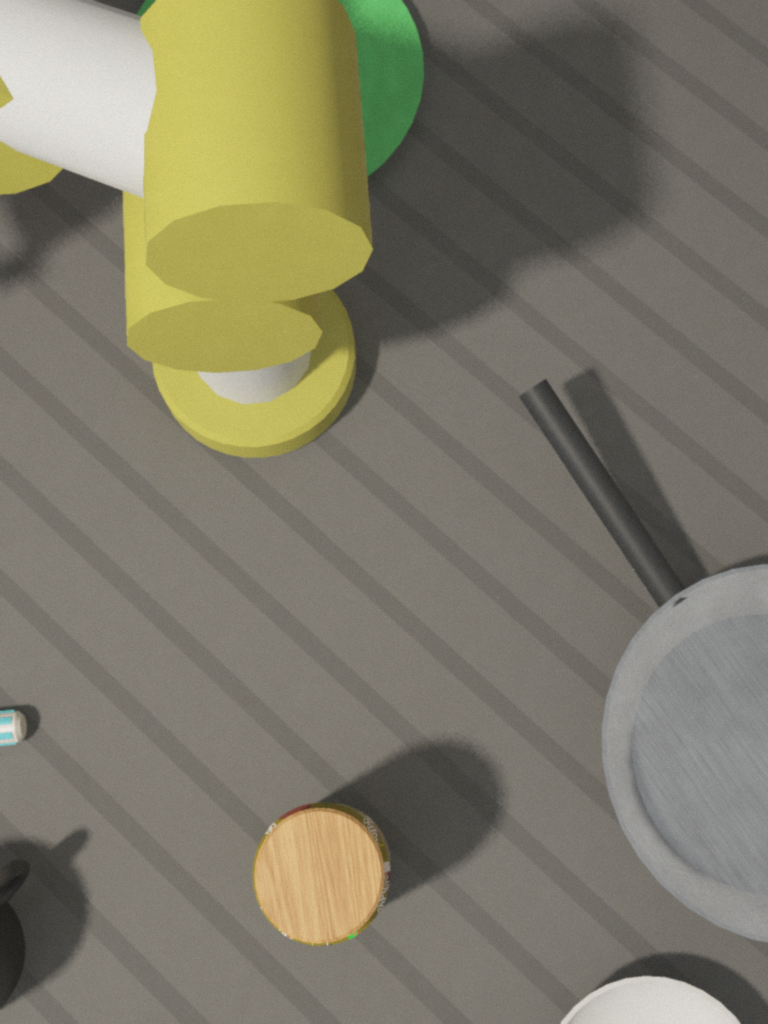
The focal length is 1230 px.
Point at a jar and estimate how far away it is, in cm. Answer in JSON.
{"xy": [322, 873], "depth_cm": 68.3}
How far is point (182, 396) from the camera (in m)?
0.85
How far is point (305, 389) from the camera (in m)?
0.85
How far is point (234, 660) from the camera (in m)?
0.85
